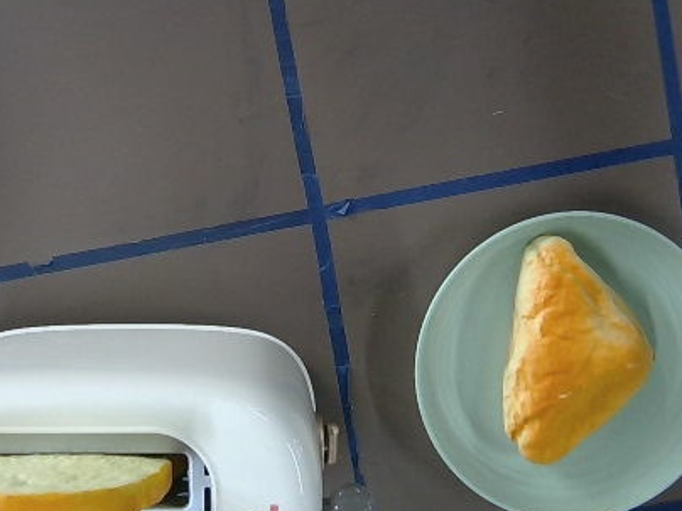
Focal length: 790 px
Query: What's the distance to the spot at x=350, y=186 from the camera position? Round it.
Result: Estimated at 51 centimeters.
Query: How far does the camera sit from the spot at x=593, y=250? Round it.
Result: 51 centimeters or so.
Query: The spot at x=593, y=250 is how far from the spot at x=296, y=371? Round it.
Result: Looks like 20 centimeters.
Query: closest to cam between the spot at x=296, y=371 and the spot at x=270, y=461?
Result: the spot at x=270, y=461
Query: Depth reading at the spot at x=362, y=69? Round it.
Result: Estimated at 50 centimeters.
